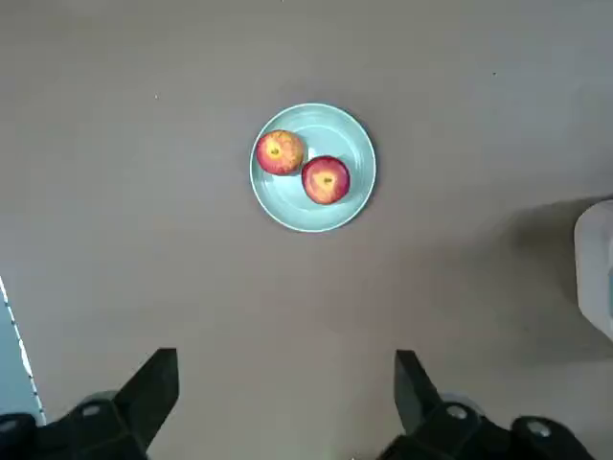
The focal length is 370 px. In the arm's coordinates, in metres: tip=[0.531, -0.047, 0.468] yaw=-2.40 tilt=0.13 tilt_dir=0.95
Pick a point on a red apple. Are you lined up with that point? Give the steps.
Red apple: pixel (324, 172)
Where the gripper would land: (344, 224)
Offset right in the image ≈ -0.027 m
Offset up in the image ≈ 0.080 m
Image right, in the arm's axes = (cos(yaw), sin(yaw)) = (cos(-2.40), sin(-2.40)) = (-0.737, -0.675)
Image up, in the arm's axes = (-sin(yaw), cos(yaw)) = (0.675, -0.737)
Move = offset right × image right + offset up × image up = -0.027 × (-0.737, -0.675) + 0.080 × (0.675, -0.737) = (0.074, -0.041) m
New position = tip + move = (0.531, -0.047) + (0.074, -0.041) = (0.605, -0.088) m
Length of the move = √(0.074² + (-0.041)²) = 0.085 m
Lined up (within 0.02 m)? 0.085 ≥ 0.02, so no
